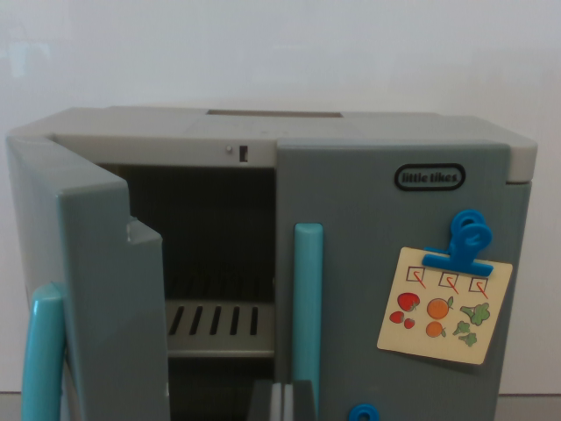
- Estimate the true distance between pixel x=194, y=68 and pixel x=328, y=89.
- 12.0 centimetres
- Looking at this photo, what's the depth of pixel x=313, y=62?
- 47.1 centimetres
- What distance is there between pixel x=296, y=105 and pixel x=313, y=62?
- 4.0 centimetres
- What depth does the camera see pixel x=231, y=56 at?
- 47.2 centimetres
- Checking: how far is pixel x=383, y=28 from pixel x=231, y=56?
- 13.3 centimetres
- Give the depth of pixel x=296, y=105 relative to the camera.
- 48.5 centimetres
